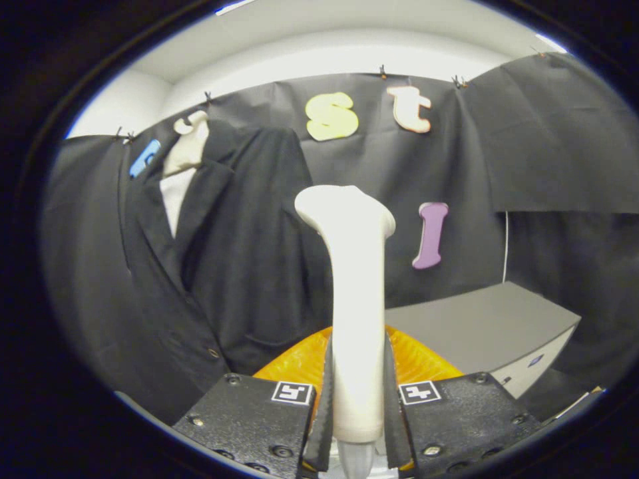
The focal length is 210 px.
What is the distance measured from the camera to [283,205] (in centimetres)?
29.4

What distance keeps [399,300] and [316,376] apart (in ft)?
2.724

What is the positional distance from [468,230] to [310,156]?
0.706 metres

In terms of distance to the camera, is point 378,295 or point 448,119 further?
point 448,119

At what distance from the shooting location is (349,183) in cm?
72.5

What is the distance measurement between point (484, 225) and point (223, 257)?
0.918 m

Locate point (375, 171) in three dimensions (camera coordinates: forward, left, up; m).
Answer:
(0.710, -0.191, 0.277)

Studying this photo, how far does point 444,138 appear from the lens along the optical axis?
0.670 meters

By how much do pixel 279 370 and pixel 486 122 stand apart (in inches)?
40.50

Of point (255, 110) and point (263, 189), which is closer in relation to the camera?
point (263, 189)

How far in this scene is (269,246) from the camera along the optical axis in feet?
0.954

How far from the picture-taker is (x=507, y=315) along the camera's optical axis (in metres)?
0.316

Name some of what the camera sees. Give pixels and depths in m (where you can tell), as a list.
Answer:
- white garment steamer (353, 293): 0.124 m
- white mannequin bust (186, 156)
- black jacket (222, 266): 0.286 m
- grey box-like cabinet (482, 326): 0.322 m

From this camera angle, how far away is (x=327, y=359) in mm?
95

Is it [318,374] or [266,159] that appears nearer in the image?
[318,374]

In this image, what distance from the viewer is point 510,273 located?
0.667m

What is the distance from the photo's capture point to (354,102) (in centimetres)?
67.4

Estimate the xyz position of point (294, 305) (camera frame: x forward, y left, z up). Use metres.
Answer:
(0.289, 0.038, -0.106)
